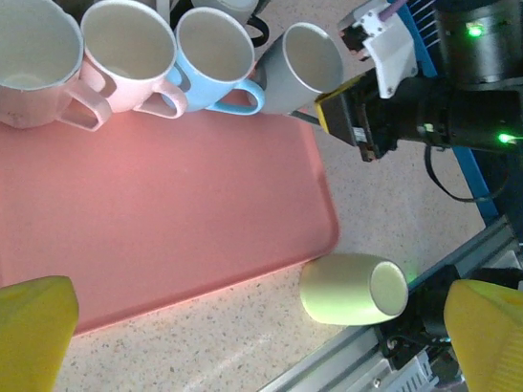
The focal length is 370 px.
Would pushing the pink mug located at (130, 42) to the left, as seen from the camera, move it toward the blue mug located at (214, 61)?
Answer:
No.
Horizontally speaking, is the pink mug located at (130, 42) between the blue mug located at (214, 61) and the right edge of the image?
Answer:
No.
